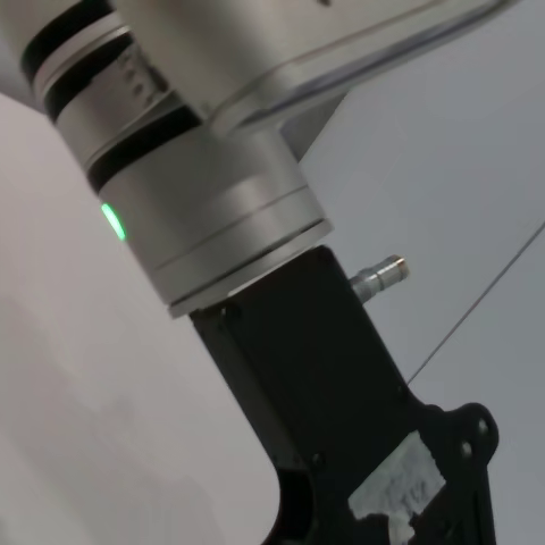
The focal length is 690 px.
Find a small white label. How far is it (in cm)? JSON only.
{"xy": [407, 481], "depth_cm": 16.1}
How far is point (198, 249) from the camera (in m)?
0.149
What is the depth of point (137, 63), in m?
0.144
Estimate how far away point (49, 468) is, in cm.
30.2
